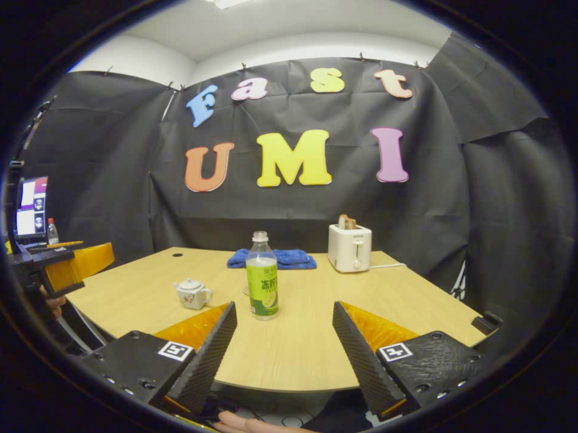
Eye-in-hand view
Q1. Could you estimate how far the point at (213, 210) is from the camera?
A) 59 inches
B) 89 inches
C) 26 inches
D) 39 inches
A1. D

Q2. The point at (218, 299) is how far from the camera?
A) 4 inches
B) 37 inches
C) 9 inches
D) 18 inches
A2. D

Q3. the depth at the point at (165, 299)?
A) 25 inches
B) 39 inches
C) 16 inches
A3. C

Q4. What's the camera's distance to the point at (172, 263)?
A) 8 inches
B) 15 inches
C) 29 inches
A4. C

Q5. At what distance from the camera does the point at (215, 252) appear?
A) 94 inches
B) 37 inches
C) 59 inches
A5. B

Q6. Quick one: depth of the point at (159, 109)?
A) 24 inches
B) 70 inches
C) 41 inches
A6. C

Q7. How far is the point at (179, 270) from me, looking through this camera?
A) 51 inches
B) 25 inches
C) 104 inches
D) 12 inches
A7. B

